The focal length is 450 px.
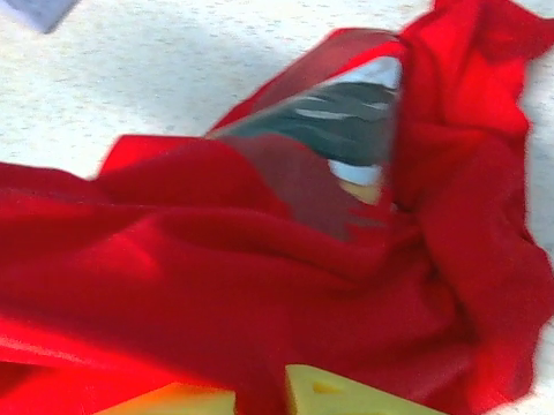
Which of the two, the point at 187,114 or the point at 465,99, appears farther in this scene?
the point at 187,114

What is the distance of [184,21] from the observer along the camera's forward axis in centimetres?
46.7

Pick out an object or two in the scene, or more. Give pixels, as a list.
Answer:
- shirt [261,410]

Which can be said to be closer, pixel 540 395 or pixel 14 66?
pixel 540 395

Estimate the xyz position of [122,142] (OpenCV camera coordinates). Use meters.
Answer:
(-0.142, -0.060, 0.412)

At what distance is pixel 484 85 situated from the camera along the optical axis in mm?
315

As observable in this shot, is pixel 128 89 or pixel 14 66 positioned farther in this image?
pixel 14 66

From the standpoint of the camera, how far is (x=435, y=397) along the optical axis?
22.9 cm

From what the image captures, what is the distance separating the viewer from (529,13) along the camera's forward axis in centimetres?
34.4

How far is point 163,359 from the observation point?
8.0 centimetres

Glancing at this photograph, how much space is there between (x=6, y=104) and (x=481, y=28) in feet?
1.606

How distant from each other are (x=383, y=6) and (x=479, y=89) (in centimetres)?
13.3

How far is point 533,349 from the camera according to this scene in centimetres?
24.9

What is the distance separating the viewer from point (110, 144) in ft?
1.414

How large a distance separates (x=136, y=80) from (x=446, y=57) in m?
0.293

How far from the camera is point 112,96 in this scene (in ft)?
1.499

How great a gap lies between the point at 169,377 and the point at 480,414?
23.0cm

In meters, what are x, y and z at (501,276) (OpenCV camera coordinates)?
(0.122, 0.038, 0.249)
